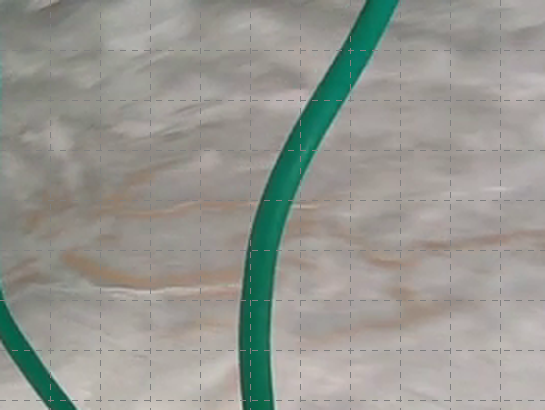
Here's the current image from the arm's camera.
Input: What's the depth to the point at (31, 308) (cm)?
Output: 18.0 cm
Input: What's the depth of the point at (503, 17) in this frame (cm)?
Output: 22.7 cm
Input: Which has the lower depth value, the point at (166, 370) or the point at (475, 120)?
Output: the point at (166, 370)
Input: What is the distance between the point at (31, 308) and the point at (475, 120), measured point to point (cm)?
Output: 12.7 cm
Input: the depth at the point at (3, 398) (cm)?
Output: 17.6 cm
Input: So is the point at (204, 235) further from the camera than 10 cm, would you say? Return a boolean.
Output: true
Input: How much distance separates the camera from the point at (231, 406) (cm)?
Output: 19.1 cm
